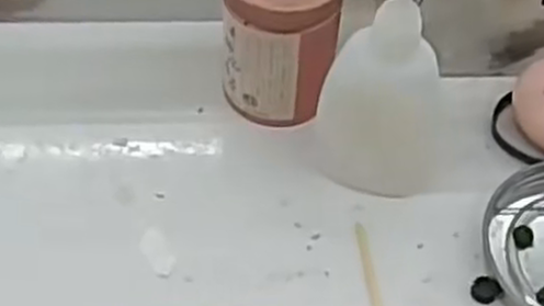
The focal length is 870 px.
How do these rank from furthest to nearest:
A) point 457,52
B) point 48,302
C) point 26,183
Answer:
1. point 457,52
2. point 26,183
3. point 48,302

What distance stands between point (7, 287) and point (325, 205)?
117 millimetres

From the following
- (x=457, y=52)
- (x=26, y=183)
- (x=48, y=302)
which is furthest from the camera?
(x=457, y=52)

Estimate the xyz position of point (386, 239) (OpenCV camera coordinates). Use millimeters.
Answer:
(42, 32, 321)

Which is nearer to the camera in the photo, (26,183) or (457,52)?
(26,183)

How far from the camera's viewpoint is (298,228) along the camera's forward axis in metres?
0.322

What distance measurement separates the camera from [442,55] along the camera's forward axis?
369 mm

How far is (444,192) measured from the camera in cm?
33.5

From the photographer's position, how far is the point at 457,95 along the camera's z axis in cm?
36.7

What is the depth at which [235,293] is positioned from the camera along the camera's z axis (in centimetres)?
30.6

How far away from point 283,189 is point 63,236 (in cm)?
8.3

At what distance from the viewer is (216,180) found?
0.334 meters

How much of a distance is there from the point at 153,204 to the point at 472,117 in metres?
0.136

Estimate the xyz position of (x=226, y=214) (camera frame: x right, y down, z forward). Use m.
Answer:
(-0.017, 0.023, 0.325)

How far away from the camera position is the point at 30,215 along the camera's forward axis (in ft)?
1.058

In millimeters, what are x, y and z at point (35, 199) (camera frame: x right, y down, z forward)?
(-88, 17, 328)

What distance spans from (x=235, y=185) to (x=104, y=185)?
0.050 metres

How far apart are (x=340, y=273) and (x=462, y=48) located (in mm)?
117

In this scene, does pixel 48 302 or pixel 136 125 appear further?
pixel 136 125

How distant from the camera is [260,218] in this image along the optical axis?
1.063 ft

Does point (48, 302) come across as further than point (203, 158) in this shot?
No

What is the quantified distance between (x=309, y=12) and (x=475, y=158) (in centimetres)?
9.4

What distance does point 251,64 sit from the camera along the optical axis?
1.077ft
